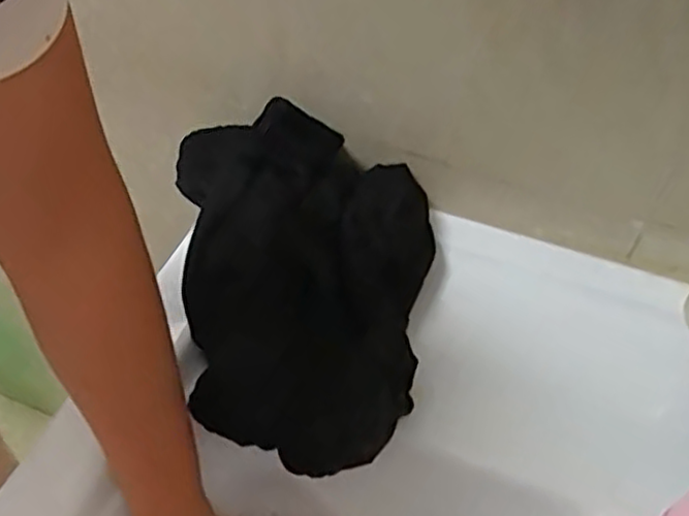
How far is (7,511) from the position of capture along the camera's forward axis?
427 millimetres

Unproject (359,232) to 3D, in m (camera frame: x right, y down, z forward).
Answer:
(0.011, -0.019, 0.551)

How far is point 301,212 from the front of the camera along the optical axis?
542mm

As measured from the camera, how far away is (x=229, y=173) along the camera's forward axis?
558 mm

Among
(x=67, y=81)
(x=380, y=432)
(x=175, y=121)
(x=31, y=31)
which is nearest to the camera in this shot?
(x=31, y=31)

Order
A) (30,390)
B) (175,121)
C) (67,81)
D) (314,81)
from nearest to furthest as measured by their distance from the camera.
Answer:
(67,81) → (314,81) → (175,121) → (30,390)

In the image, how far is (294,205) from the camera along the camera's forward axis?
543mm

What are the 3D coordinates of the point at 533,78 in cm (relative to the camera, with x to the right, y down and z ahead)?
(12.8, -12.1, 51.5)

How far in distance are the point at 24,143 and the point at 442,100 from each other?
1.018 feet

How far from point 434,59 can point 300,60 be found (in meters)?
0.103

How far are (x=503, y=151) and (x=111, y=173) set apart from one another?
0.311 meters

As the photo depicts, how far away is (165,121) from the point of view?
0.635m

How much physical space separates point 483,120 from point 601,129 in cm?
8.2

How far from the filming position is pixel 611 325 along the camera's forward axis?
0.571m

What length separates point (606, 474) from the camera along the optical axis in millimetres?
563

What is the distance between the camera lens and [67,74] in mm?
338

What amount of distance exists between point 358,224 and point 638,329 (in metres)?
0.223

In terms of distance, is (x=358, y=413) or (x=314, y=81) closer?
(x=358, y=413)

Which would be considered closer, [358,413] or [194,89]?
[358,413]

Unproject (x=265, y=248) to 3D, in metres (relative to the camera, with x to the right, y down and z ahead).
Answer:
(-0.056, -0.007, 0.523)

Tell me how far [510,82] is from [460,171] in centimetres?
9.2

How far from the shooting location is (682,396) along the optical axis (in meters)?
0.551
